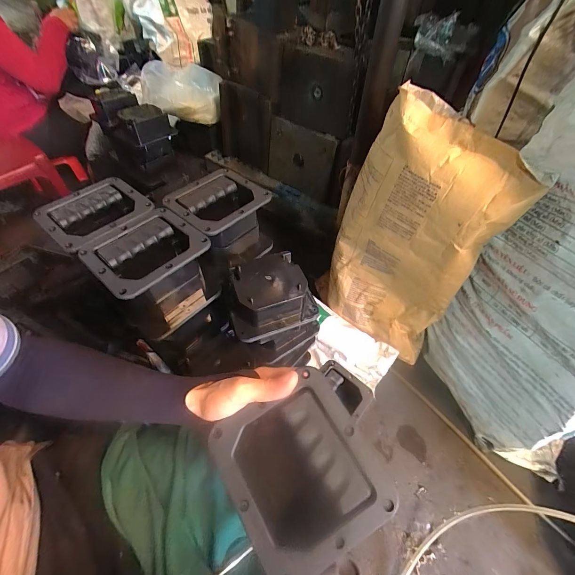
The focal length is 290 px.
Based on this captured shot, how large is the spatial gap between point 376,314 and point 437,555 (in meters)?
0.558

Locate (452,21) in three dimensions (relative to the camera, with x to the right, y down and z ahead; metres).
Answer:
(0.447, -0.720, 0.791)

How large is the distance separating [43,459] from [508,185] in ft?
2.705

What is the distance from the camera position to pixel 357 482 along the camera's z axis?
26.4cm

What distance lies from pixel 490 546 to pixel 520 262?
2.022 feet

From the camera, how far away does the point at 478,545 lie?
638mm

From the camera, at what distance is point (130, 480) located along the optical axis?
1.137 ft

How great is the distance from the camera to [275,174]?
1.409 metres

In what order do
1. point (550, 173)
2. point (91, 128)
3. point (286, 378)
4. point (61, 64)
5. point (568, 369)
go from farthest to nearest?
point (61, 64) → point (91, 128) → point (568, 369) → point (550, 173) → point (286, 378)

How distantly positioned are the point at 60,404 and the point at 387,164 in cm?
68.0

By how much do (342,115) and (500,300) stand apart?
3.151 feet

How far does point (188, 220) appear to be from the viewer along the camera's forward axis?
481 millimetres

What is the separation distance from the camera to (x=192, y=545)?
12.21 inches

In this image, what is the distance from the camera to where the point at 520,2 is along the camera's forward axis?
0.667 m

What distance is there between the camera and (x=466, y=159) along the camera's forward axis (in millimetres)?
541

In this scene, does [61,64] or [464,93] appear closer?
[464,93]

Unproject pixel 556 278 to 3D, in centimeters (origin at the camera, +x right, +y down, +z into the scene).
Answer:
(48.8, -1.6, 53.0)

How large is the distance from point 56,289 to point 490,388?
110.1 cm

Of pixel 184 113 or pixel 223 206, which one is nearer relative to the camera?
pixel 223 206

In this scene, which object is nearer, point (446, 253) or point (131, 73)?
point (446, 253)

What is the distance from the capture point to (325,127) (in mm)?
1302

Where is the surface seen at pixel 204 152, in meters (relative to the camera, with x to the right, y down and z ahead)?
(-0.437, -0.716, 1.545)

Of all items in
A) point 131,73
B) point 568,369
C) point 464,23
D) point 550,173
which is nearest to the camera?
point 550,173
